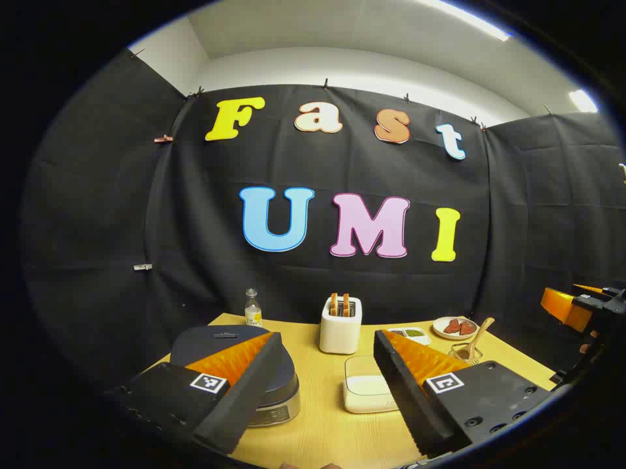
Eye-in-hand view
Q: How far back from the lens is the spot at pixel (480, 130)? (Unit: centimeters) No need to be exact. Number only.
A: 82
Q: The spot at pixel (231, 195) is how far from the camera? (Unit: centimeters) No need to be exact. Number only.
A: 92
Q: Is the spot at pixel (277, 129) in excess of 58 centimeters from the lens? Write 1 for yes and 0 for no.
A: 1
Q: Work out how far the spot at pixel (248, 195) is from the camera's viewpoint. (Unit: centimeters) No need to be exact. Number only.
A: 92
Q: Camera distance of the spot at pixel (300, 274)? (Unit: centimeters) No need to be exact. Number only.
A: 89
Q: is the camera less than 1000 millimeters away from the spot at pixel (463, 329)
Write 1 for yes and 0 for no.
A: 1
